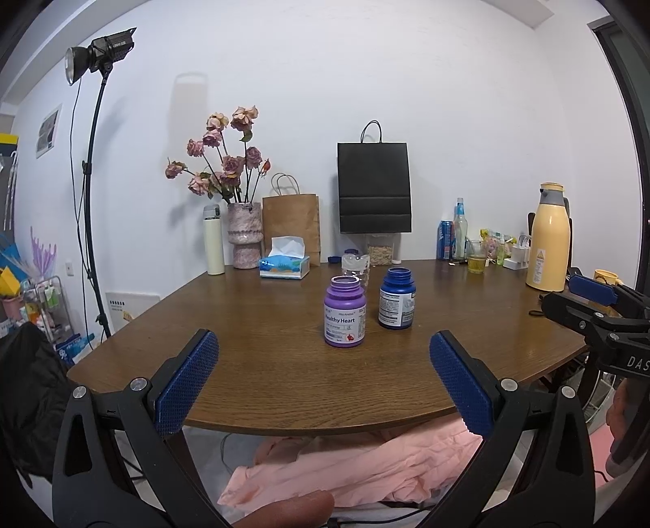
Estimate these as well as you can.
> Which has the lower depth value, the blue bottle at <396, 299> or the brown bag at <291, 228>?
the blue bottle
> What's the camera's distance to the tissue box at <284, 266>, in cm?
about 73.0 centimeters
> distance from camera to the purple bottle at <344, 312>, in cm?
about 34.6 centimeters
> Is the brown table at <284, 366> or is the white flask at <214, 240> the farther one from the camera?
the white flask
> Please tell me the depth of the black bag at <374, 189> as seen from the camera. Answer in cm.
about 82.5 centimeters
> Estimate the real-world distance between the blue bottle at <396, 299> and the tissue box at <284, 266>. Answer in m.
about 0.409 meters
